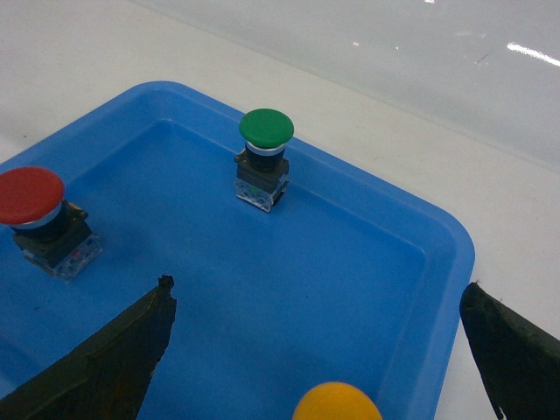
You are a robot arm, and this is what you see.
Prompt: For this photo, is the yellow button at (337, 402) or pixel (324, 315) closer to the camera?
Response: the yellow button at (337, 402)

